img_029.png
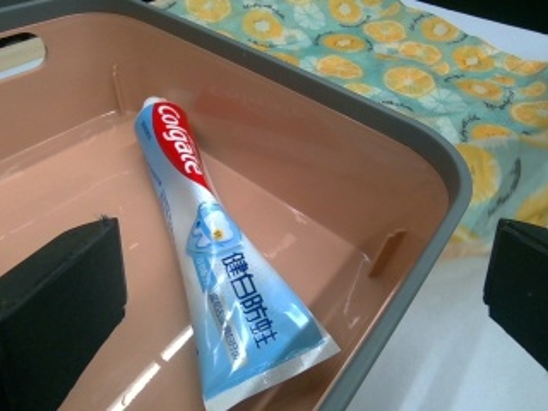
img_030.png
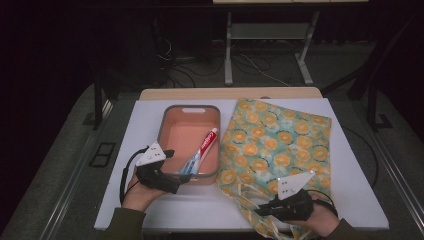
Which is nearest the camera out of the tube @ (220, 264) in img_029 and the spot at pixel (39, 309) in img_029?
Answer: spot at pixel (39, 309) in img_029
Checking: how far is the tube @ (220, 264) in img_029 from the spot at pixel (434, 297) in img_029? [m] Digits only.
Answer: 0.12
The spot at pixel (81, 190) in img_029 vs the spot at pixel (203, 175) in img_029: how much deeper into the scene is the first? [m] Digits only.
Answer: 0.04
